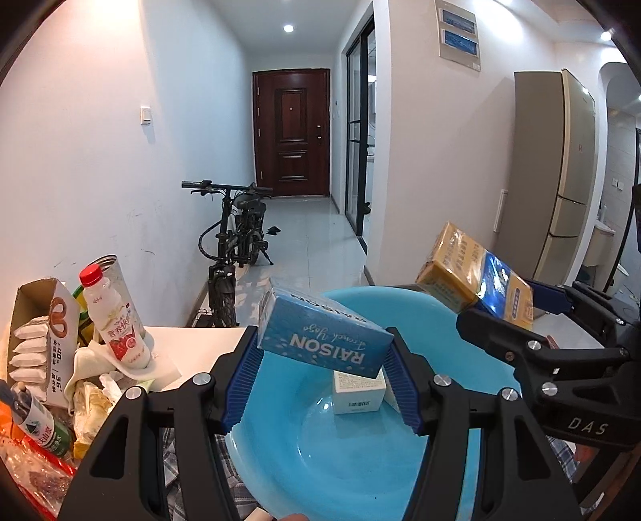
Please tell me the depth of the surface at (180,285) as seen from the camera. -> 4.3 feet.
At what distance from the camera does the basin at pixel (320,453) appear? -> 0.8 feet.
What depth would a depth sensor at the camera report for the surface at (376,206)? -> 5.1 feet.
is the surface at (284,247) closer than 20 feet to the camera
(Y/N) -> Y.
What distance is the surface at (425,308) from the camera at? -> 1.0 feet.
